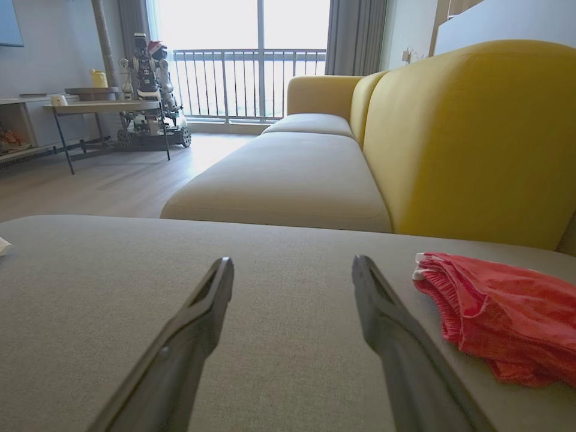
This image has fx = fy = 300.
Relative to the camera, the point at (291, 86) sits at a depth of 2905 mm.
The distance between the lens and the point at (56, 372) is 232 mm.
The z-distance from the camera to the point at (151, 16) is 3660 mm.
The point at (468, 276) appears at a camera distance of 265 mm.
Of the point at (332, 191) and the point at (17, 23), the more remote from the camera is the point at (17, 23).
